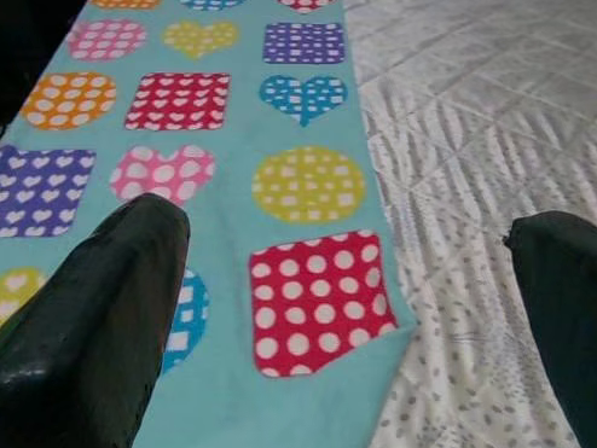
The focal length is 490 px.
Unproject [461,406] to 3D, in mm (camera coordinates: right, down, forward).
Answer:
(132, 148, 403)

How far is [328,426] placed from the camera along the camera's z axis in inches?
15.10

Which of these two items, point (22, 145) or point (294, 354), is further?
point (22, 145)

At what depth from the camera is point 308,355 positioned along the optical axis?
42.7 cm

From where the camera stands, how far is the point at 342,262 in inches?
19.42

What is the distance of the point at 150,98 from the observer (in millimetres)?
690

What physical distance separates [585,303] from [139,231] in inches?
2.80

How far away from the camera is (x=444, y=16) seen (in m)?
0.88

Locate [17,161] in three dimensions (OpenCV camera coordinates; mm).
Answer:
(-337, -76, 596)

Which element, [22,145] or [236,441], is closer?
[236,441]

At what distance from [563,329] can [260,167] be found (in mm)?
526

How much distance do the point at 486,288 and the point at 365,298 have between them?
12.1 cm

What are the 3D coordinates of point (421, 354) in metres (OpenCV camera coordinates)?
(0.107, 0.113, 0.432)

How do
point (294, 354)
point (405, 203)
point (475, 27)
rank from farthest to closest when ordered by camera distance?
point (475, 27)
point (405, 203)
point (294, 354)

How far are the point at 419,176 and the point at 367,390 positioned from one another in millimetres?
281

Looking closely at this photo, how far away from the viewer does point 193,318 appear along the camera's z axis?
45.3 cm

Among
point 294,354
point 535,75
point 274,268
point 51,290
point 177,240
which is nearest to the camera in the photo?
point 51,290

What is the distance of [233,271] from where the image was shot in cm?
49.0

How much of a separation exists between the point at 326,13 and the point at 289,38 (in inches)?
4.61

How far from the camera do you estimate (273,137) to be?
63.5 centimetres

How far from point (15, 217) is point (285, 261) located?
0.977 feet

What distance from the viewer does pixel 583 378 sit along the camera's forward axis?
0.08 metres

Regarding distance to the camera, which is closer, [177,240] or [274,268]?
[177,240]
